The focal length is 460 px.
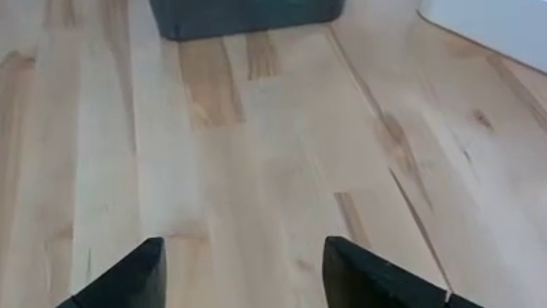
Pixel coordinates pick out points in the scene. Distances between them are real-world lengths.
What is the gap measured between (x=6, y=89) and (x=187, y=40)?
0.552 ft

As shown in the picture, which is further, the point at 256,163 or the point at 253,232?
the point at 256,163

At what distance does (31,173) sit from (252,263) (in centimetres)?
17.9

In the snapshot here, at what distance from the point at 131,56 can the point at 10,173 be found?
0.502ft

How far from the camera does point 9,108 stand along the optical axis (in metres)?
0.366

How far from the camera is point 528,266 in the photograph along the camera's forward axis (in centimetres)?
28.4

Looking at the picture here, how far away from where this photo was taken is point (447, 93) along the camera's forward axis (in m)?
0.383

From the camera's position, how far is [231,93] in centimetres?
38.1

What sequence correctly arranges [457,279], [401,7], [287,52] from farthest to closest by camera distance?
1. [401,7]
2. [287,52]
3. [457,279]

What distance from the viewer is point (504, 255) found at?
0.948 feet

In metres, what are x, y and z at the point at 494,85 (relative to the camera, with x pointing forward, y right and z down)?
(0.390, 0.172, -0.053)

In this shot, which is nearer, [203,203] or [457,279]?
[457,279]

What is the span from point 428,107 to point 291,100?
0.103m

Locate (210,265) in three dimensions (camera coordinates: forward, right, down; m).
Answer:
(0.277, -0.039, 0.068)

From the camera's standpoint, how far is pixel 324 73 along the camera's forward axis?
39.8cm

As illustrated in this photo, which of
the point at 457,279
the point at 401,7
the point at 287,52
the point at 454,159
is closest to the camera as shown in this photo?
the point at 457,279

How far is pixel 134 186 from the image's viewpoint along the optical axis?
31.5 centimetres

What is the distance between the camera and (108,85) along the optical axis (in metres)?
0.387

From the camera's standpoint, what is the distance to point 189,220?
29.8cm

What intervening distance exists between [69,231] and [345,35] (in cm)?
29.0

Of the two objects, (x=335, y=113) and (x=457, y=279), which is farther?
(x=335, y=113)

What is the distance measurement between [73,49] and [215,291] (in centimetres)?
28.3

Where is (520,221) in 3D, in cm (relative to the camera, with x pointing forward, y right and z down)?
(30.5, 15.3, 4.3)
